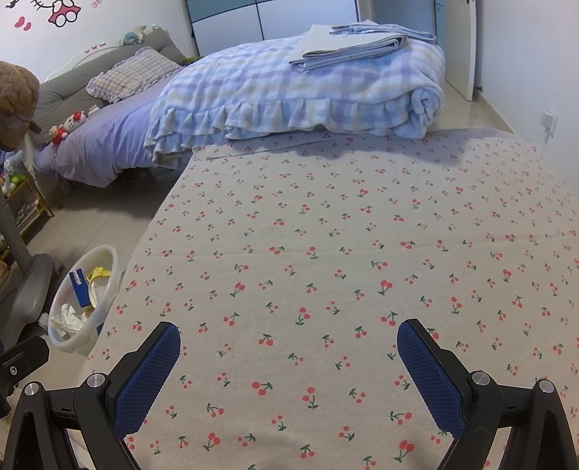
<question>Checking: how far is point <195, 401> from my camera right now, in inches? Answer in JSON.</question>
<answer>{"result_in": 7.0}</answer>
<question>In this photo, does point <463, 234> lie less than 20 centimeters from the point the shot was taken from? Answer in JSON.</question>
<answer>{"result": false}</answer>
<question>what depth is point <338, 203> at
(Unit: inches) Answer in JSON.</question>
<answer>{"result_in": 13.1}</answer>
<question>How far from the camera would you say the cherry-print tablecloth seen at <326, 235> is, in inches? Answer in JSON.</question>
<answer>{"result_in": 11.6}</answer>
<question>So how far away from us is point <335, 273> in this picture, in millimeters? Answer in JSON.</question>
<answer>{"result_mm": 255}</answer>
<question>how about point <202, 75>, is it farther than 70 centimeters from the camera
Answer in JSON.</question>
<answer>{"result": false}</answer>
